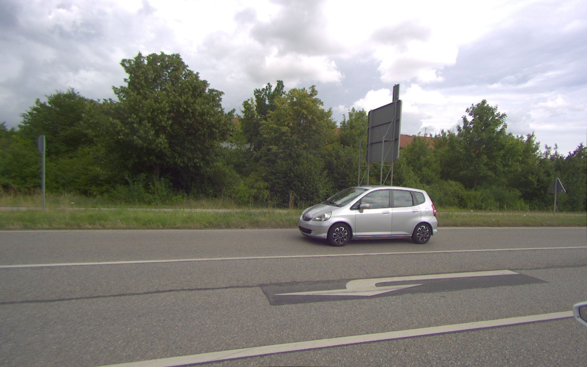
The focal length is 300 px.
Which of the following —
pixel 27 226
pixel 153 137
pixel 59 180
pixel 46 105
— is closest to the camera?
pixel 27 226

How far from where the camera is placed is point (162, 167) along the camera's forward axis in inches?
840

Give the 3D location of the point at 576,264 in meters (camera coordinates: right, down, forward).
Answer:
(5.65, 1.52, 6.06)

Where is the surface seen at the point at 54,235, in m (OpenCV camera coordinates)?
(-5.48, 1.09, 6.85)

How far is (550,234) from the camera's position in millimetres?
9953

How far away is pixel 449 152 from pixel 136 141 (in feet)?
74.6

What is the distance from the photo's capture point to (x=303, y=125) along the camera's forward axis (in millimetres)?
19256

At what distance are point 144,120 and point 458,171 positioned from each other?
2577cm

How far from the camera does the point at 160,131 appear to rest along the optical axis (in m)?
15.5

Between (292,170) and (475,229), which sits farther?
(292,170)

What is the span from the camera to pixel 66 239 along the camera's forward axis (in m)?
6.57

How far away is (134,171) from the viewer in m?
18.5

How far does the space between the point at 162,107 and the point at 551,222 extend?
19109 mm

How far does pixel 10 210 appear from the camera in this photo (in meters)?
9.42

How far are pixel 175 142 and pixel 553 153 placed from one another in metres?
30.1

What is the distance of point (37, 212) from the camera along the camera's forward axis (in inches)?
368

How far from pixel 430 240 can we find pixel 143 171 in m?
15.7

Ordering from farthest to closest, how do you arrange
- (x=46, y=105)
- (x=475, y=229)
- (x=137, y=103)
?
(x=46, y=105) > (x=137, y=103) > (x=475, y=229)

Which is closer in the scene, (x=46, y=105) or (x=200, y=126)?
(x=200, y=126)

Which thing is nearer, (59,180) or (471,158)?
(59,180)

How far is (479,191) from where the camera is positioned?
2230 cm

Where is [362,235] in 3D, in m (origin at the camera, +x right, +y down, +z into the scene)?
(1.68, 1.19, 7.60)

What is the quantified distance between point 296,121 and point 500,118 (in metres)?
16.8
